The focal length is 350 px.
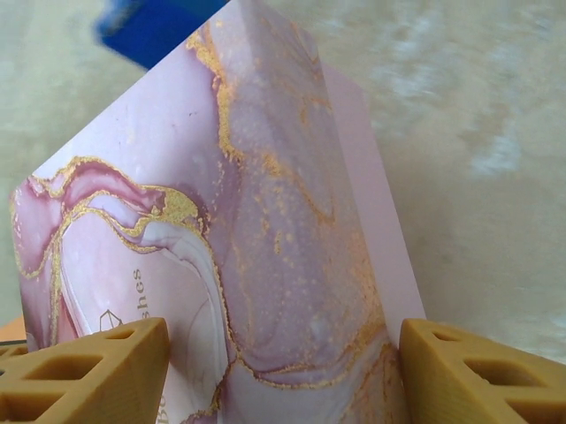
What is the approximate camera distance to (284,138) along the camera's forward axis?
0.242ft

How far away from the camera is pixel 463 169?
0.153 metres

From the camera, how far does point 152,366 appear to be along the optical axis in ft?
0.279

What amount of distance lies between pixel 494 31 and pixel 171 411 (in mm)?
185

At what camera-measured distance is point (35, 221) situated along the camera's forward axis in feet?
0.456

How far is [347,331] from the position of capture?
7.1cm

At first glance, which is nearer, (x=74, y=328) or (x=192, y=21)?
(x=74, y=328)

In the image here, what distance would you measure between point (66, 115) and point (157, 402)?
1.081 ft

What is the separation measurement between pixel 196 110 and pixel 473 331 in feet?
0.480

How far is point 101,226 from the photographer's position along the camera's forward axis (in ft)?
0.362

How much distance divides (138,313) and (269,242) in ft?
0.175

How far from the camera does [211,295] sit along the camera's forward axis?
0.271ft

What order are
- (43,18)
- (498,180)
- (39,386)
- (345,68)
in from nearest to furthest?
(39,386), (498,180), (345,68), (43,18)

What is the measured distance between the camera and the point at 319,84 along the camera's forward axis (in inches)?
3.64

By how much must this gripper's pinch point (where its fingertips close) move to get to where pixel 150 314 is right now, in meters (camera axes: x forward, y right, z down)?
(0.003, -0.037, -0.004)

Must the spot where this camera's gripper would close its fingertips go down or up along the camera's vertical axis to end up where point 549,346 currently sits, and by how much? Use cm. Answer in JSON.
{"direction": "down", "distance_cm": 2.0}

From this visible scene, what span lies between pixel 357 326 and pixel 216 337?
0.108 feet

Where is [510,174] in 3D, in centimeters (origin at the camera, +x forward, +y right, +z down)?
(14.3, 9.5, -1.5)

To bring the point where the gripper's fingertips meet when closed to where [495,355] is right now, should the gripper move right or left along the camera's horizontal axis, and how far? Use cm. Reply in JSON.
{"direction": "right", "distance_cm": 4.4}

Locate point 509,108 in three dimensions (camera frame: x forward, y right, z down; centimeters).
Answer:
(14.3, 9.5, -4.2)

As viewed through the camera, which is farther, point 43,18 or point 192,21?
point 43,18

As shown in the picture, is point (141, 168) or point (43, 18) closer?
point (141, 168)

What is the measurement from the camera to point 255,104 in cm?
7.5

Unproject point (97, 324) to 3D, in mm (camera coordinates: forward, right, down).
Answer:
(114, -60, 38)

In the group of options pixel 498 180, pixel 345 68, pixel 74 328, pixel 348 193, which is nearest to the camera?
pixel 348 193

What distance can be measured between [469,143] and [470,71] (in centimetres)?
3.1

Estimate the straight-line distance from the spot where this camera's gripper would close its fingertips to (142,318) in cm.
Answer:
4.1
